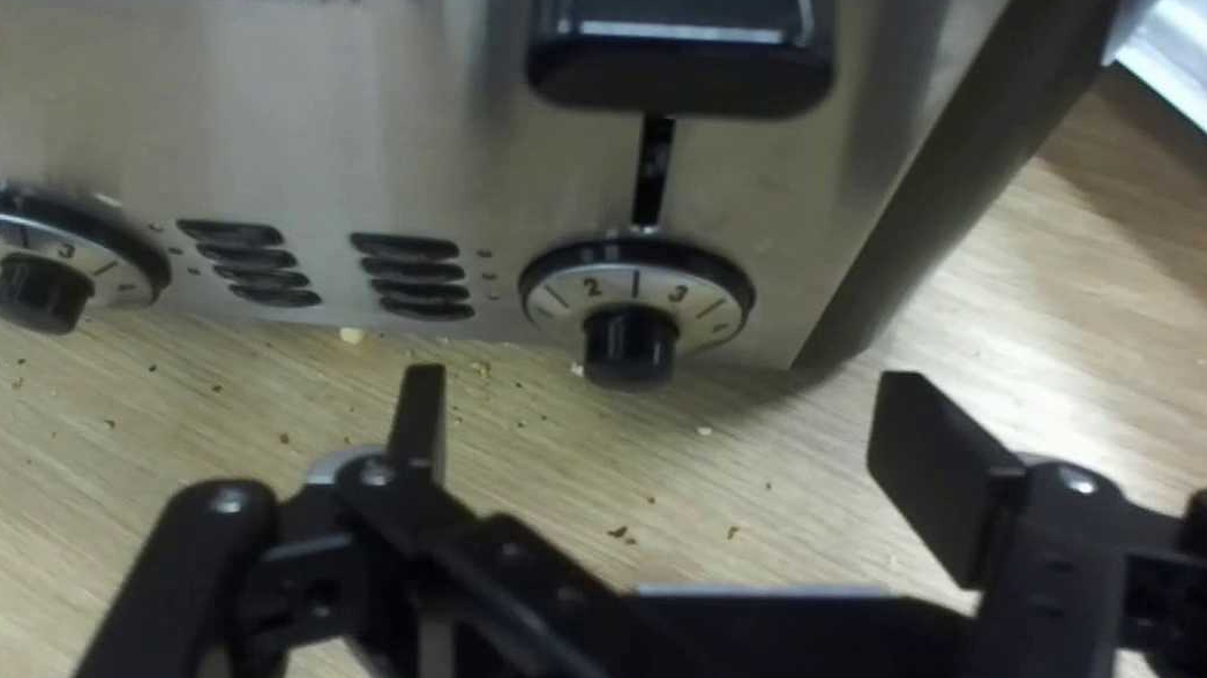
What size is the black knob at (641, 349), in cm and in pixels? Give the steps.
True size ≈ 1.9 cm
Edges: (585, 349), (674, 349)
Apparent size = 674 - 585 = 89 px
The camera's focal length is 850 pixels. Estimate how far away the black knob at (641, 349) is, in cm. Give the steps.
Depth = focal length × true size / apparent size = 850 × 1.9 / 89 = 18.1 cm
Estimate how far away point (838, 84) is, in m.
0.121
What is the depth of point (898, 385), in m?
0.155
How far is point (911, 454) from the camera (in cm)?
15.0
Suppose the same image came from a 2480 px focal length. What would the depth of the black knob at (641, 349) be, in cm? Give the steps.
Depth = focal length × true size / apparent size = 2480 × 1.9 / 89 = 52.9 cm
